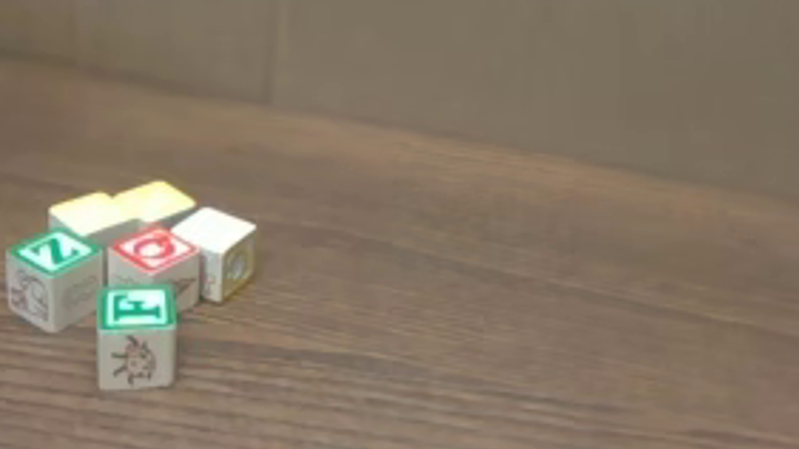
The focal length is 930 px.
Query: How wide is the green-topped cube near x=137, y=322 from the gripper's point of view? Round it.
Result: 3 centimetres.
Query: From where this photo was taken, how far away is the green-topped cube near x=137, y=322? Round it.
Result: 37 centimetres.
